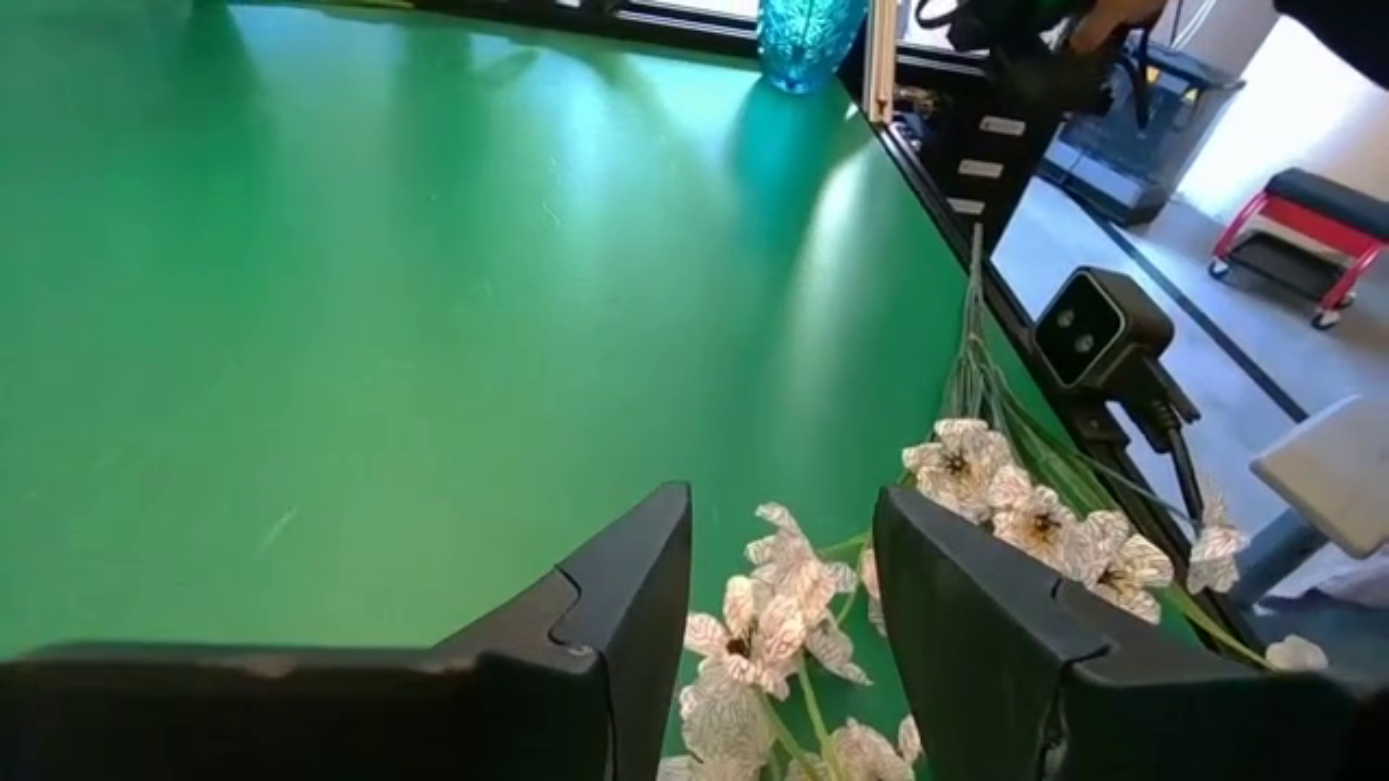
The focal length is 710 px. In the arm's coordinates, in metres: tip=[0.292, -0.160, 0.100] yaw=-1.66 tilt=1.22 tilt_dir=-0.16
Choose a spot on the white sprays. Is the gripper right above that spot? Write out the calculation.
White sprays: at (1021, 510)
Going straight down, the gripper lands: below the image
Offset right in the image ~ 0.090 m
Offset up in the image ~ 0.057 m
Image right, in the arm's axes = (cos(yaw), sin(yaw)) = (cos(-1.66), sin(-1.66)) = (-0.089, -0.996)
Image up, in the arm's axes = (-sin(yaw), cos(yaw)) = (0.996, -0.089)
Move = offset right * image right + offset up * image up = 0.090 * (-0.089, -0.996) + 0.057 * (0.996, -0.089) = (0.049, -0.095) m
Goal = tip + move = (0.292, -0.160) + (0.049, -0.095) = (0.341, -0.255) m
Length of the move = sqrt(0.049**2 + (-0.095)**2) = 0.107 m
Lined up (within 0.02 m)? 0.107 >= 0.02, so no
